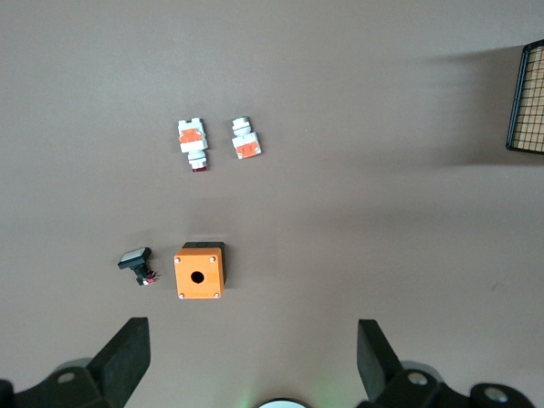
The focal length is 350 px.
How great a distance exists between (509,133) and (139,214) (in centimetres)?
63.0

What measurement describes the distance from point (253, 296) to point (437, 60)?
499mm

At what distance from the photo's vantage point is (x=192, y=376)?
70.0 centimetres

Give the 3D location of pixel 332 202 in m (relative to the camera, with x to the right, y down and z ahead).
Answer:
(0.103, -0.003, 0.601)

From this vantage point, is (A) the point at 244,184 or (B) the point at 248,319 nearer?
(A) the point at 244,184

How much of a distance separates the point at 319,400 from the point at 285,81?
60.8 cm

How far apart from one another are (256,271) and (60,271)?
36.5 centimetres

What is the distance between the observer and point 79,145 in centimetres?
59.6

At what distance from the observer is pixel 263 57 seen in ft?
1.803

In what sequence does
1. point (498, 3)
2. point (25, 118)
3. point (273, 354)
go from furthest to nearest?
point (273, 354)
point (25, 118)
point (498, 3)

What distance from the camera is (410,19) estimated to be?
0.528 m

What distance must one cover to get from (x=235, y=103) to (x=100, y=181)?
0.879 feet

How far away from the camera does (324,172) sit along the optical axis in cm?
59.0

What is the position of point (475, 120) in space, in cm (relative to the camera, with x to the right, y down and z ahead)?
(32.5, -13.3, 55.9)

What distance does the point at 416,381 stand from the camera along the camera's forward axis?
0.102 metres

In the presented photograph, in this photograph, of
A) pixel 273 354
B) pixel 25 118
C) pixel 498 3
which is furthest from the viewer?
pixel 273 354

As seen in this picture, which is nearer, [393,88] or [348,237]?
[393,88]

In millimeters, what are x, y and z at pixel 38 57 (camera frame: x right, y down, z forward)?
(-372, -233, 564)

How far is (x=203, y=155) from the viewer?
1.868 feet

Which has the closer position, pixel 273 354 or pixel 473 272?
pixel 473 272

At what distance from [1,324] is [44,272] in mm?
151

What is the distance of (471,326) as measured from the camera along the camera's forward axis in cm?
64.8

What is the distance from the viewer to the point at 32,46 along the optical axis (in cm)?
56.0
